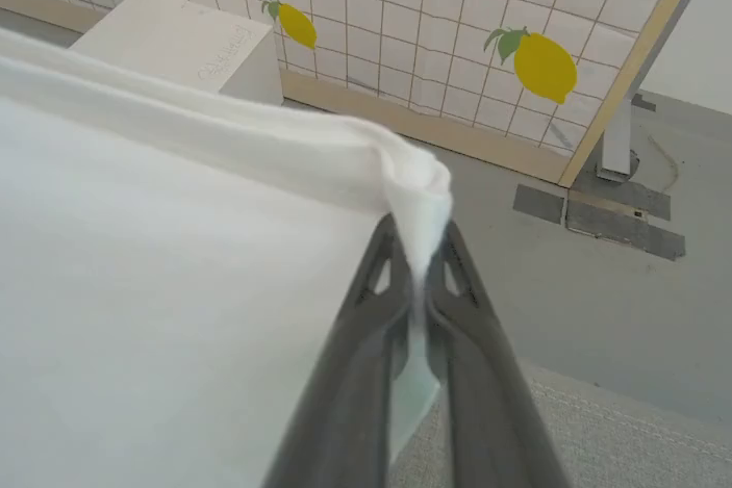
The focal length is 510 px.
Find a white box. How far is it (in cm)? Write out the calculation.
Location: (163, 37)
Opposite edges: (102, 18), (278, 71)
Apparent size = √((278 − 102)² + (71 − 18)²) = 184 px
Real size ≈ 25.2 cm
Distance from the camera = focal length × real size / apparent size = 510 × 25.2 / 184 = 69.8 cm
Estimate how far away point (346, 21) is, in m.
0.678
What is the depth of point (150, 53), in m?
0.681
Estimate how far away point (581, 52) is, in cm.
59.7
